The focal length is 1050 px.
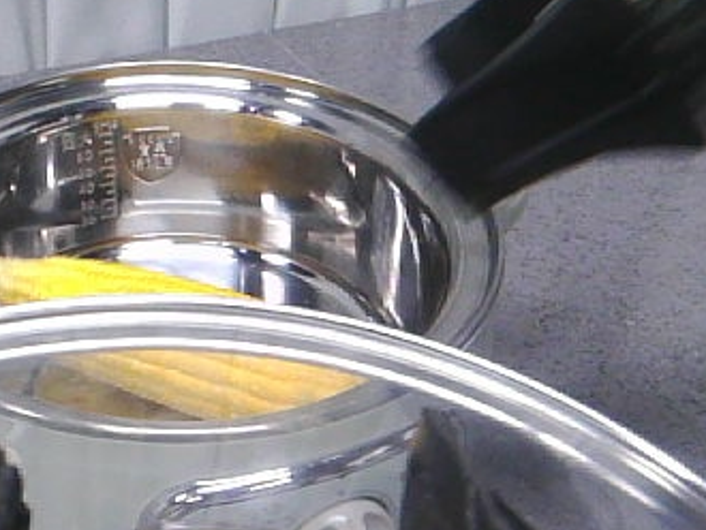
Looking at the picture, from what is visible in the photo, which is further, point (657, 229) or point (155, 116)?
point (657, 229)

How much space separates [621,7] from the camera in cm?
24.6

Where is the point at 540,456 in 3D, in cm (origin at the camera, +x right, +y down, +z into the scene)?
(3.5, 3.7, 20.5)

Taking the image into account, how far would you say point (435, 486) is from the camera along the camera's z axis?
116 mm

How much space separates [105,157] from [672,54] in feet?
0.937

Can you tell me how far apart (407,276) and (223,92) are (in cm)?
12.4

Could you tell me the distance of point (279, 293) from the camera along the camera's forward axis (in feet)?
1.565

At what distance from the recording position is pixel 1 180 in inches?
16.89

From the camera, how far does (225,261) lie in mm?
485

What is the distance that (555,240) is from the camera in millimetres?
638

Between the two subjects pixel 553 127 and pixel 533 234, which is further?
pixel 533 234

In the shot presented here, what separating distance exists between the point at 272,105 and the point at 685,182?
0.343m

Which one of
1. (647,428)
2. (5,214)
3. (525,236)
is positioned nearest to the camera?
(5,214)

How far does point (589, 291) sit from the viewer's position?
60.0 centimetres

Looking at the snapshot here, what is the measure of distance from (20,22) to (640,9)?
0.577 meters

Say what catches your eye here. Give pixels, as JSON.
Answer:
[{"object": "glass lid", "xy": [578, 449]}, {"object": "corn", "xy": [167, 357]}]

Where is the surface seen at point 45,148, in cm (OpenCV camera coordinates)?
(-13.3, -5.1, 44.5)

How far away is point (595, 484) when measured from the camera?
19.9cm
